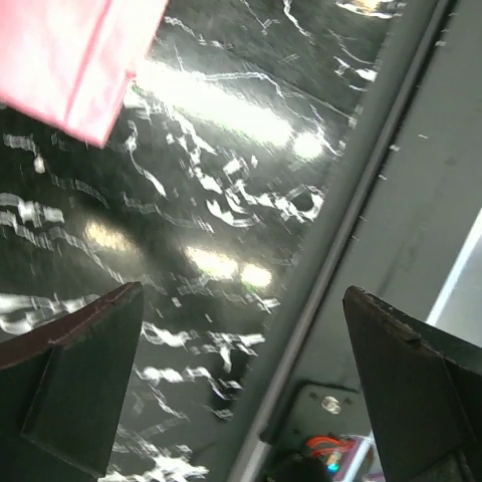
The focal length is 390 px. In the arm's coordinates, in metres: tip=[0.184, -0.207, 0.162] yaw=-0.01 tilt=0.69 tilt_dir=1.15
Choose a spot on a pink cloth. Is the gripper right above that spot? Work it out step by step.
Pink cloth: pixel (59, 59)
Spot straight below the gripper: (182, 225)
Error right in the picture ≈ -0.072 m
Error up in the picture ≈ 0.104 m
Picture right, in the arm's axes = (cos(yaw), sin(yaw)) = (cos(-0.01), sin(-0.01)) = (1.000, -0.010)
Picture up, in the arm's axes = (-sin(yaw), cos(yaw)) = (0.010, 1.000)
Move = error right · picture right + error up · picture up = -0.072 · (1.000, -0.010) + 0.104 · (0.010, 1.000) = (-0.071, 0.105) m
New position = tip + move = (0.184, -0.207) + (-0.071, 0.105) = (0.113, -0.102) m
Distance to move = √((-0.071)² + 0.105²) = 0.127 m
Lined up (within 0.02 m)? 0.127 ≥ 0.02, so no
